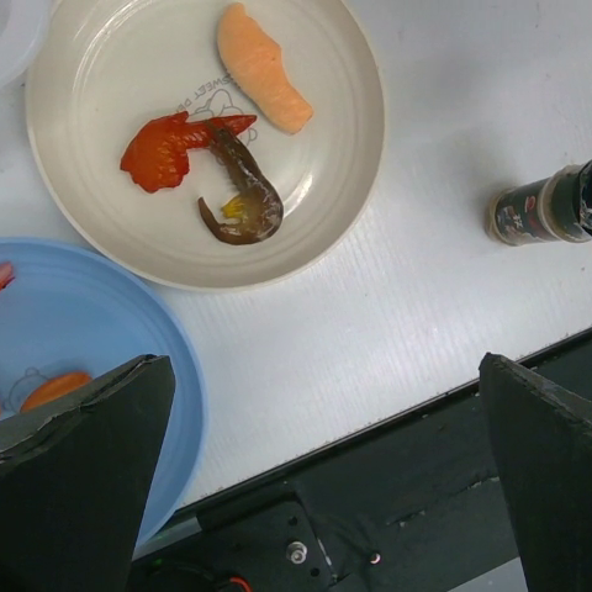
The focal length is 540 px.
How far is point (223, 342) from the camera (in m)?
0.336
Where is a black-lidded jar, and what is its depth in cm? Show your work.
Pixel: (588, 204)
Edges: (565, 168), (570, 241)
Apparent size = √((570 - 565)² + (241 - 168)²) = 73 px
Actual size ≈ 3.7 cm
Distance = focal length × actual size / apparent size = 540 × 3.7 / 73 = 27.4 cm
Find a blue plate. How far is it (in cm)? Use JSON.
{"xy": [77, 317], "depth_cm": 31.5}
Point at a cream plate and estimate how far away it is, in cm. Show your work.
Pixel: (127, 68)
Edges: (32, 144), (382, 144)
Apparent size = 382 - 32 = 350 px
Actual size ≈ 19.4 cm
Distance = focal length × actual size / apparent size = 540 × 19.4 / 350 = 29.9 cm
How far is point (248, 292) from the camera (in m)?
0.335
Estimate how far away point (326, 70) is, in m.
0.325
